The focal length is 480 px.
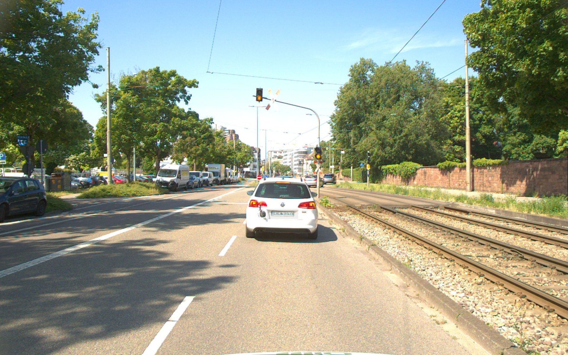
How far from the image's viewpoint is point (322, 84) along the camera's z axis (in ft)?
77.8

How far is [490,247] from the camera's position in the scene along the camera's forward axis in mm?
10524

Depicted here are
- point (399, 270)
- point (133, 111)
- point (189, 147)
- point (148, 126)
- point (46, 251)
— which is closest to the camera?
point (399, 270)

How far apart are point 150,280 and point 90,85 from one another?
2160 centimetres

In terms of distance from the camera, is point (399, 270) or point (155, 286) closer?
point (155, 286)

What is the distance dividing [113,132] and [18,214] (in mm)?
24600

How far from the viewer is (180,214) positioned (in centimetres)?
1812

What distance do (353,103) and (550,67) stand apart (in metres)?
50.1

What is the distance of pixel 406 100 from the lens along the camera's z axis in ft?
225

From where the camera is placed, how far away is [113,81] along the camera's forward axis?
40755mm

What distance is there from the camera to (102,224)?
14627mm

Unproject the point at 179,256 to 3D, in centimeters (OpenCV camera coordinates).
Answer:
(-202, 145, 885)

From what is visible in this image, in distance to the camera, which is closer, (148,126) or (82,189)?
(82,189)

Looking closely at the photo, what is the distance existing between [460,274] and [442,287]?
4.07 feet

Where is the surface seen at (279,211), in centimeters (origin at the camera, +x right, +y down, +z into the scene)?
(-20, 78, 1072)

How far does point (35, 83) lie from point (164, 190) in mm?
21545

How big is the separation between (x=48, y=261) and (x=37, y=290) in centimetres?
223

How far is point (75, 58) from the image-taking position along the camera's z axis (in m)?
20.2

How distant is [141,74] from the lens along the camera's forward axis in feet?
137

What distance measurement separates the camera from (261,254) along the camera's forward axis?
29.9 ft

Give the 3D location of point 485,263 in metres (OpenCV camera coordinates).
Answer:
(3.59, 1.54, 8.73)

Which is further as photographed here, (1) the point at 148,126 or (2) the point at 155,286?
(1) the point at 148,126

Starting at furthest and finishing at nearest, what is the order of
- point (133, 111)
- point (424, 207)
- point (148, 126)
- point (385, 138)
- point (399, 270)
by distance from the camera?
point (385, 138) > point (148, 126) > point (133, 111) > point (424, 207) > point (399, 270)
